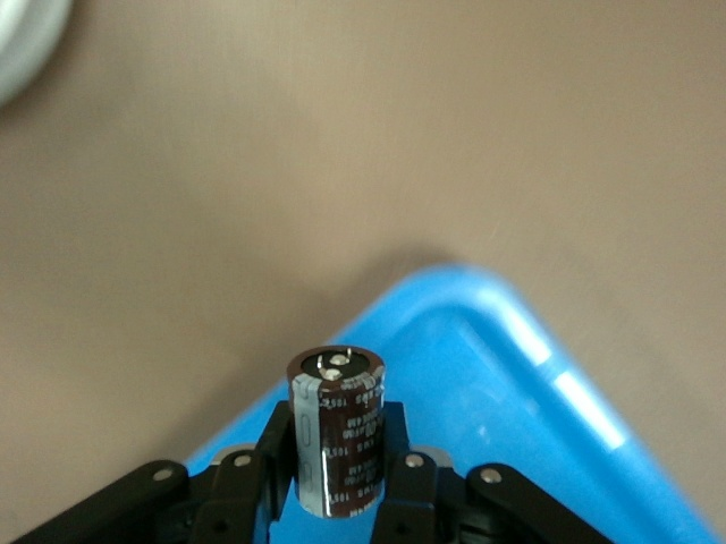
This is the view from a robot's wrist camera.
- will need to grip the capacitor, how wide is it
Answer in cm. Round it.
= 3
- Say the depth of the capacitor. Answer in cm. Round it.
= 13
- How long does the capacitor measure from end to end? Answer in cm. Round it.
= 5
